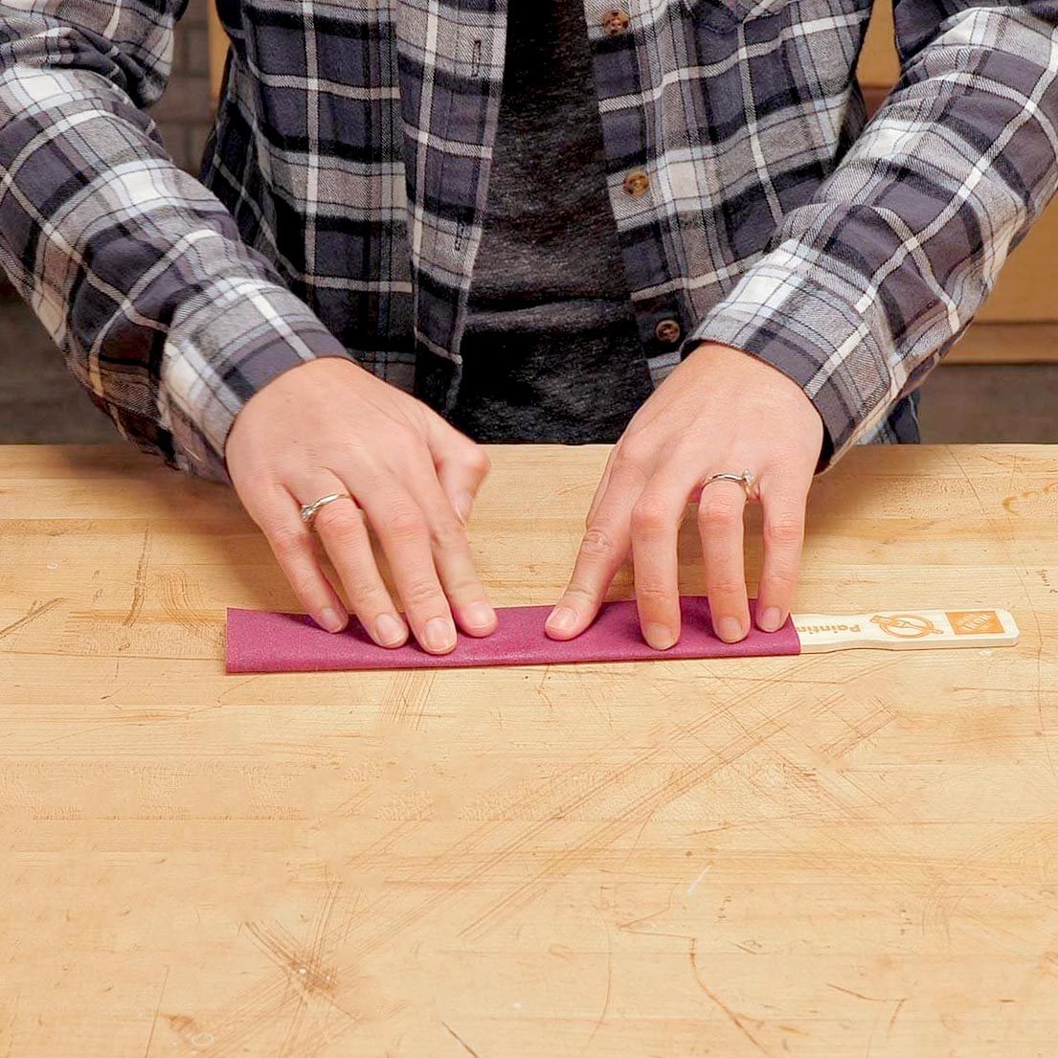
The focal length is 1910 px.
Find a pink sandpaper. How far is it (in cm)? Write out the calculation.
Location: (485, 651)
Edge pixels: (228, 646), (795, 638)
Size in pixels = sqrt((795 - 228)**2 + (646 - 638)**2) = 567 px
True size ~ 27.3 cm
Depth = focal length * true size / size in pixels = 1910 * 27.3 / 567 = 92.0 cm
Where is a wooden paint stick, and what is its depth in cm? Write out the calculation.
Location: (907, 631)
Edge pixels: (797, 633), (1017, 626)
Size in pixels = sqrt((1017 - 797)**2 + (633 - 626)**2) = 220 px
True size ~ 10.7 cm
Depth = focal length * true size / size in pixels = 1910 * 10.7 / 220 = 92.9 cm
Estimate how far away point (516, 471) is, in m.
1.08
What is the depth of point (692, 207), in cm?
117.1
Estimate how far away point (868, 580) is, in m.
0.98
